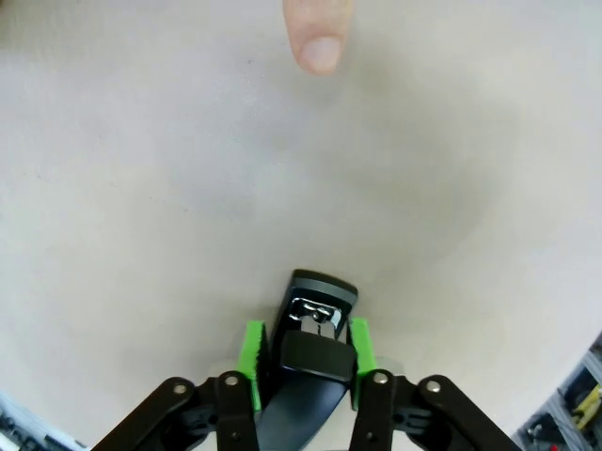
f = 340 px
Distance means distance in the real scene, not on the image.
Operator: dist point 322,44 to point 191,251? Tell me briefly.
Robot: Straight line: 0.111m.
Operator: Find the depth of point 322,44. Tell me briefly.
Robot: Approximately 0.124m.
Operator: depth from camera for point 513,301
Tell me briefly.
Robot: 0.160m.
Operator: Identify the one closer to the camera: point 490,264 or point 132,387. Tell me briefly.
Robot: Point 490,264 sits closer.
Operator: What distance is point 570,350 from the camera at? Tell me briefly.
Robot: Roughly 0.173m from the viewpoint.
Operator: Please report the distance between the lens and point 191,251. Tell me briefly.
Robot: 0.160m from the camera.
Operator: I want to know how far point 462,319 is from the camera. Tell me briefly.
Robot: About 0.165m from the camera.
